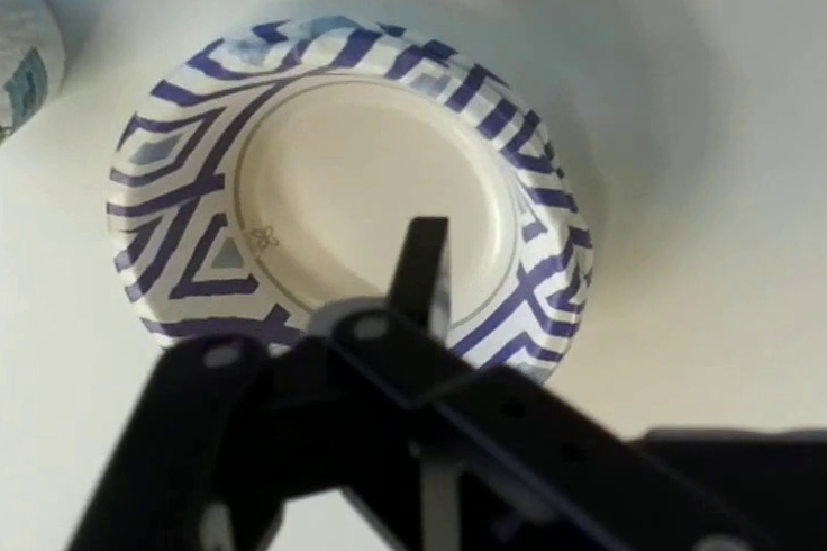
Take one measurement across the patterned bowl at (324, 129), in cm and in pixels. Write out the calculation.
True size ≈ 13.8 cm
Edges: (112, 166), (576, 211)
Size in pixels = √((576 − 112)² + (211 − 166)²) = 466 px
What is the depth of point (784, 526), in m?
0.08
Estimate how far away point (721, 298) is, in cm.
29.4
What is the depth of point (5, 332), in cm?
33.3
